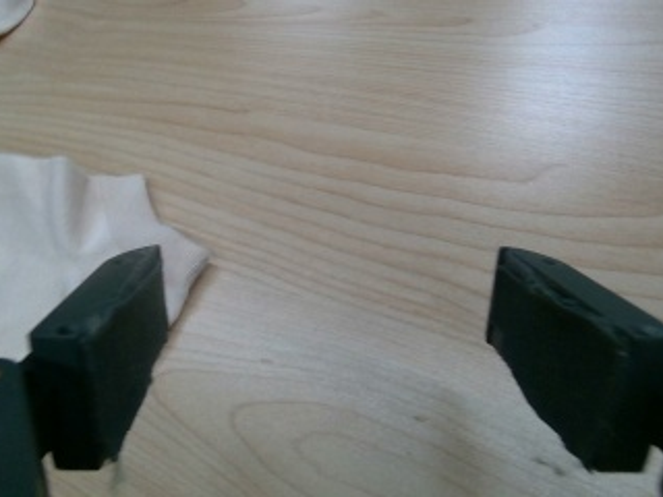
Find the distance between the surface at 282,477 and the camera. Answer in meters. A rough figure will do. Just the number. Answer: 0.12
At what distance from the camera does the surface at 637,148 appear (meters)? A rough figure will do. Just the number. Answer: 0.18
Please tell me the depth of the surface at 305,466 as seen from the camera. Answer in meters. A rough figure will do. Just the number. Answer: 0.12
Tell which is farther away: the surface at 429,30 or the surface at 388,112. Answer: surface at 429,30
